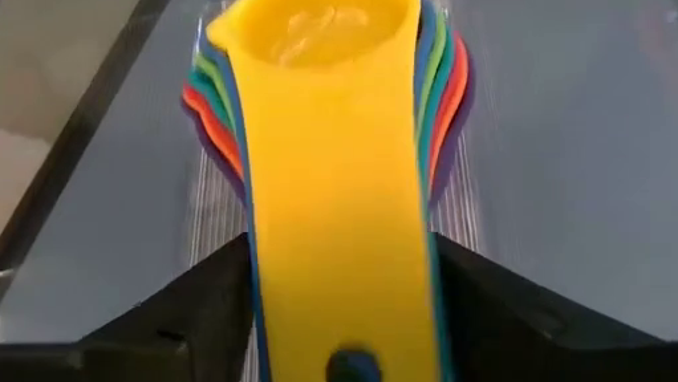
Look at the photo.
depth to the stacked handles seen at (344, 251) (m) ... 0.085
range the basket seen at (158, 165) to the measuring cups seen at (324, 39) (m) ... 0.123
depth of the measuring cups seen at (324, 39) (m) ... 0.100
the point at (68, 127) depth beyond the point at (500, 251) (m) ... 0.034
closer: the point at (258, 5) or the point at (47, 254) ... point at (258, 5)
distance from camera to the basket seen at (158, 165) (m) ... 0.191
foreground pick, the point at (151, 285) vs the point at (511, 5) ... point at (151, 285)
